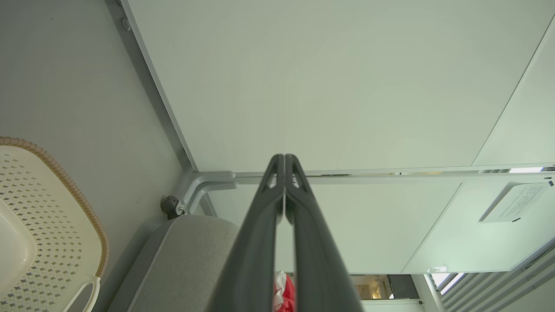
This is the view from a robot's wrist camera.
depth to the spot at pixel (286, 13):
540mm
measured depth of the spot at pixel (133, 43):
654mm
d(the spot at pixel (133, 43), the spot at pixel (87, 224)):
564mm
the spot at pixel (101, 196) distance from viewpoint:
540mm
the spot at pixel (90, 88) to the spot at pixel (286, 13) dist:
531mm
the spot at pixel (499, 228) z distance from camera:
1057mm
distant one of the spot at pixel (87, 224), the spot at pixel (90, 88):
the spot at pixel (90, 88)
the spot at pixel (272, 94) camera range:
684mm
